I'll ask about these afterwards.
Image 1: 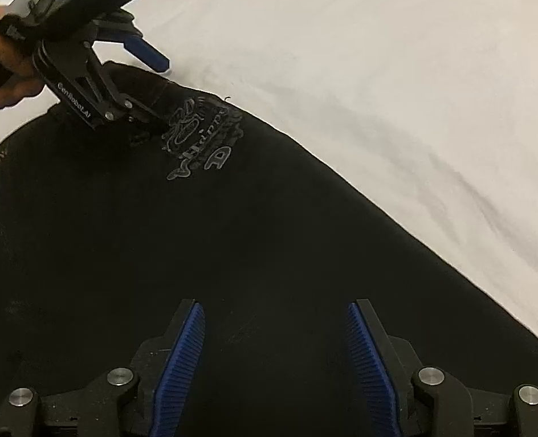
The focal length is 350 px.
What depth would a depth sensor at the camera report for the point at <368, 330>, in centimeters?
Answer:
Around 10.0 cm.
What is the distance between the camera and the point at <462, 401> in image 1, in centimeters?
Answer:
That's 6.6 cm.
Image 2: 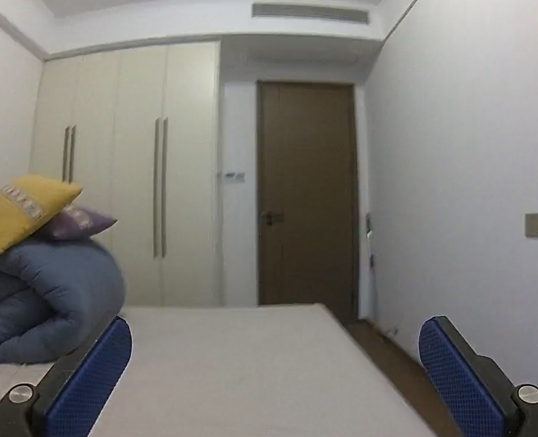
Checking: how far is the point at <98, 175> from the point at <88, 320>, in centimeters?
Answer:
165.3 cm
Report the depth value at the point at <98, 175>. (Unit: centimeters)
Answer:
It's 252.2 cm away.
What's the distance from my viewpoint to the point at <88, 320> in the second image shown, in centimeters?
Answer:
About 118.4 cm from the camera.
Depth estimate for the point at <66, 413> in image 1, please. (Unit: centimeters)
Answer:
6.8 cm from the camera.
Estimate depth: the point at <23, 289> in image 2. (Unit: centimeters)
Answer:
Approximately 107.5 cm.
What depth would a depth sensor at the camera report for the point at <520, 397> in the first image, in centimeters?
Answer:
I'd say 6.4 cm.
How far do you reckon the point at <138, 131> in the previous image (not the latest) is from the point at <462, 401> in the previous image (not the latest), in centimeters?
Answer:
My estimate is 27.9 cm.
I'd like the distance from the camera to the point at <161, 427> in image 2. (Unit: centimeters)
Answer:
That's 75.0 cm.
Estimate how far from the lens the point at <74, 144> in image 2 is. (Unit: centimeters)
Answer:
Its depth is about 249.6 cm.
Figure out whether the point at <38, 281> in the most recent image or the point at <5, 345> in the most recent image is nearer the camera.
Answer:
The closer one is the point at <5, 345> in the most recent image.
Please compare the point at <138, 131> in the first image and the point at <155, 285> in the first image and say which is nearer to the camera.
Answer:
The point at <155, 285> in the first image, by the look of it.
